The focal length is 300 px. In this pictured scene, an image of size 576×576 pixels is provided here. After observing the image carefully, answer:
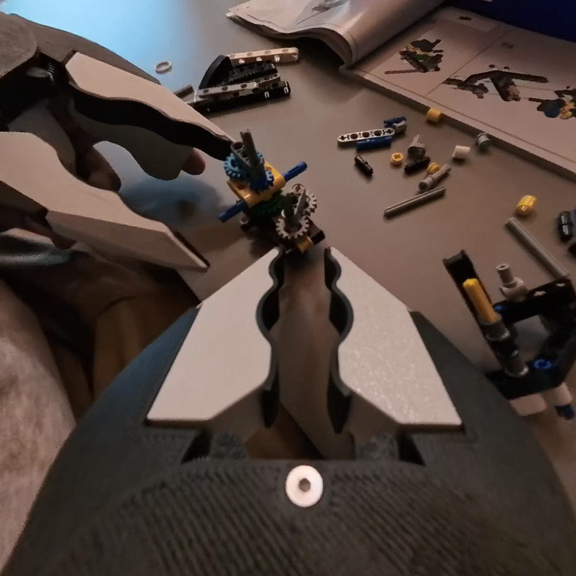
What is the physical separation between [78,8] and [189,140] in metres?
0.41

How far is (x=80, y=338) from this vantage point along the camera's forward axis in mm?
176

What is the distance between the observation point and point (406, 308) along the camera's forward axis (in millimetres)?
93

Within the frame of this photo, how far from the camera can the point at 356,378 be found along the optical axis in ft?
0.24

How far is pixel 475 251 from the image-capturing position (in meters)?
0.15

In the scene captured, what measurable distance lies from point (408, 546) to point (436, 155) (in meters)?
0.21

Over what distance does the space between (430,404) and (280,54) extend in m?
0.30

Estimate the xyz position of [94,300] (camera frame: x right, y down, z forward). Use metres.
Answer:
(-0.109, 0.007, 0.181)

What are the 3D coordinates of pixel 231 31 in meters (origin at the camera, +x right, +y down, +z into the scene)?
(-0.056, -0.261, 0.303)

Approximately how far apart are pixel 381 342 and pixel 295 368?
71mm

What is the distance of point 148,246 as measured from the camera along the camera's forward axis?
138 mm

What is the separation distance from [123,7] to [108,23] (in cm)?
3.7

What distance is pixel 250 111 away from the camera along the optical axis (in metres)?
0.24

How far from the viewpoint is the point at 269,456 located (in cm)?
13.5

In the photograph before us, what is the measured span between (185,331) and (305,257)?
0.318 ft

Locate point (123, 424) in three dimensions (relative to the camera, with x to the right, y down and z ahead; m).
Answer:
(-0.034, 0.028, 0.066)

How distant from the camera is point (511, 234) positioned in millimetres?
155

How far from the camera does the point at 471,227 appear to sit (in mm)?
161
